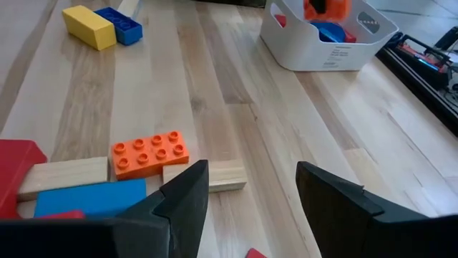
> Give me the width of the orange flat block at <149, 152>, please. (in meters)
0.035 m
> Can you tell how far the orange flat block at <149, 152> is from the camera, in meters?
0.207 m
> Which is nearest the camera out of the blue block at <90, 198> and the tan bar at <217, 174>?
the blue block
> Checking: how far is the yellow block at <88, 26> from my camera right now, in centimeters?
28.9 cm
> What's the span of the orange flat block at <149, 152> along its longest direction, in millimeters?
62 mm
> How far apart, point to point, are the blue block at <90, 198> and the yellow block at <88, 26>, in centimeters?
22.6 cm
